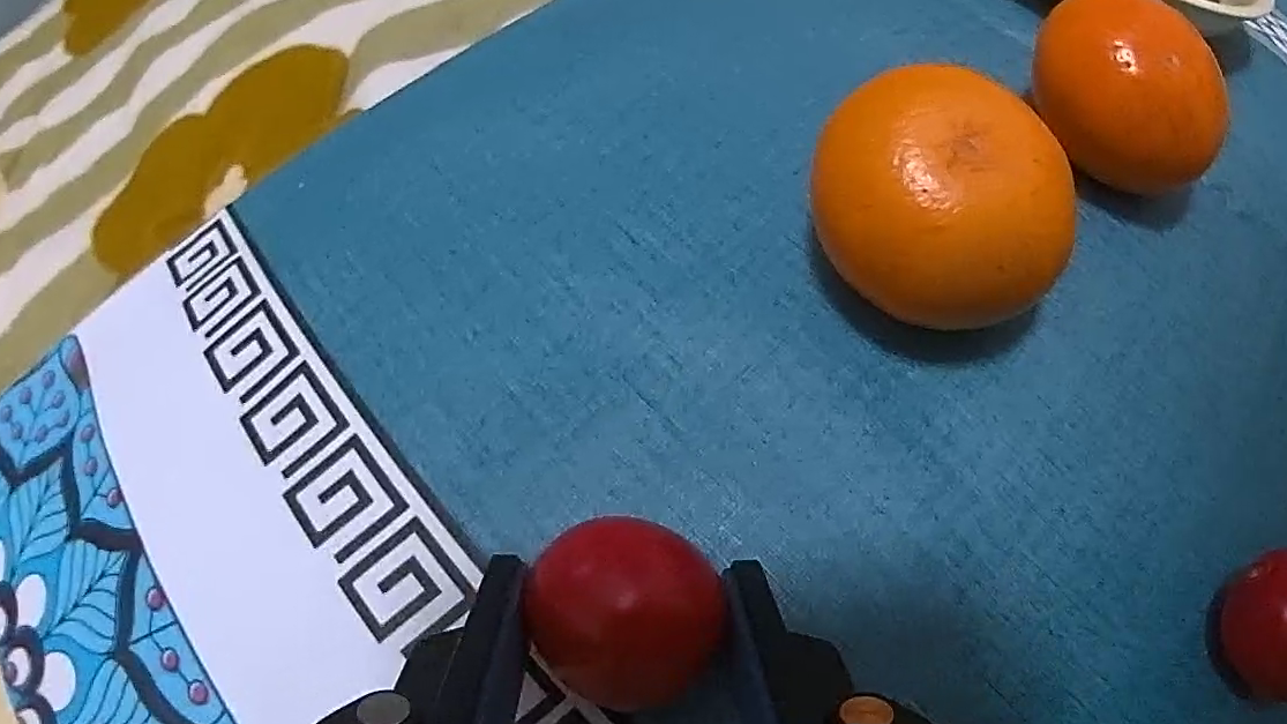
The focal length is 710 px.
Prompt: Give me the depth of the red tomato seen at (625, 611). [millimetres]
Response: It's roughly 102 mm from the lens.

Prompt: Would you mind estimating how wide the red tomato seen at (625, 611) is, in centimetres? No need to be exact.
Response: roughly 3 cm

